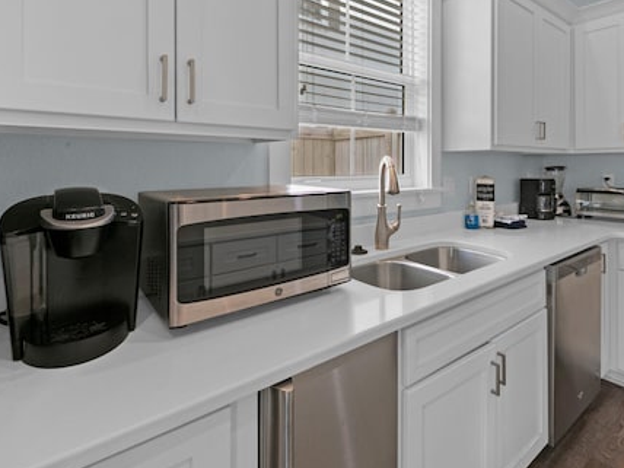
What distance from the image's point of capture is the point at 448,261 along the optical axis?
1997 mm

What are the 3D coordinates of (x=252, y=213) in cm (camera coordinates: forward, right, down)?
(111, -15, -5)

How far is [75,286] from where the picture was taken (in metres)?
0.96

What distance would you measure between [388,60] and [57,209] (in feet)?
6.00

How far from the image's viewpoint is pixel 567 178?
124 inches

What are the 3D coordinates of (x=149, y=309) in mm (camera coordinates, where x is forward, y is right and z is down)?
(1210, -429, 202)

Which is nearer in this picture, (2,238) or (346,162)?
(2,238)

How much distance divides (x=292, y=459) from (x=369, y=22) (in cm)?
196

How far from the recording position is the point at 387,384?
3.57ft

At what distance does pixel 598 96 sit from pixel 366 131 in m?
1.73

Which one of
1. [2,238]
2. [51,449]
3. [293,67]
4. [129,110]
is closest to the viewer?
[51,449]

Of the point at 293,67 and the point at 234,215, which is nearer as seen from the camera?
the point at 234,215

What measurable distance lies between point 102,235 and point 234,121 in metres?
0.48

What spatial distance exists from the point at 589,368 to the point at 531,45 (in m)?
1.83

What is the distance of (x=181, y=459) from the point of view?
76 centimetres

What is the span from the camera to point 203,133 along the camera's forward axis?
1.18 meters

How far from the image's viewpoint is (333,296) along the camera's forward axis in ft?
4.22

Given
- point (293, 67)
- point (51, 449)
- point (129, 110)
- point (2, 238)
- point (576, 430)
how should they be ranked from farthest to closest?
point (576, 430) → point (293, 67) → point (129, 110) → point (2, 238) → point (51, 449)

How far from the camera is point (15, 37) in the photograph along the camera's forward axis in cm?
90

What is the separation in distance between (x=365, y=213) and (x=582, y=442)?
1.49m

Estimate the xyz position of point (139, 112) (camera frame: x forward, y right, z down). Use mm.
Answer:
(1062, -405, -289)

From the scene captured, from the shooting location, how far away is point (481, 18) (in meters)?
2.16

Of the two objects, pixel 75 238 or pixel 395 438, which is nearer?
pixel 75 238
